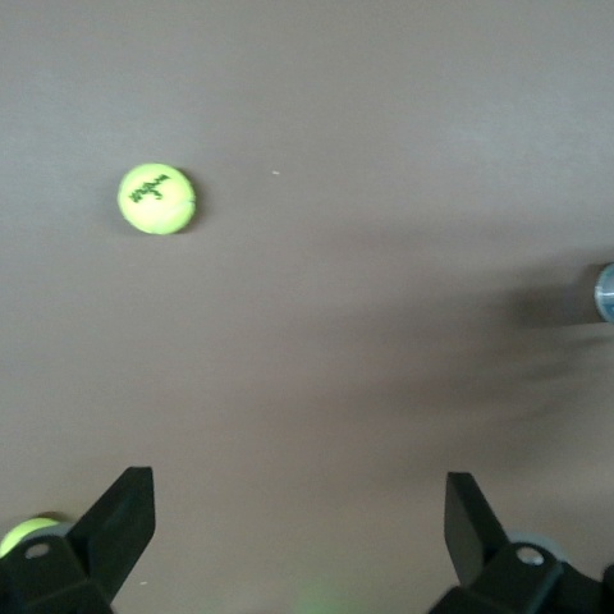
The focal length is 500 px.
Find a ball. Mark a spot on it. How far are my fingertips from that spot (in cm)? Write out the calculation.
Where the fingertips would meet: pixel (300, 499), depth ≈ 16.4 cm
Ball: pixel (155, 197), depth ≈ 46.2 cm
Ahead = object depth − fingertip depth = 46.2 − 16.4 = 29.8 cm
Right of the fingertips ≈ -15.4 cm
Down from the fingertips ≈ -17.0 cm
Total distance = √(ahead² + right² + down²) = √(29.8² + (-15.4)² + (-17.0)²) = 37.6 cm
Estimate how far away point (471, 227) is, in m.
0.579
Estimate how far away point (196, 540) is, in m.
0.621
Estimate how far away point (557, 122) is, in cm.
56.5
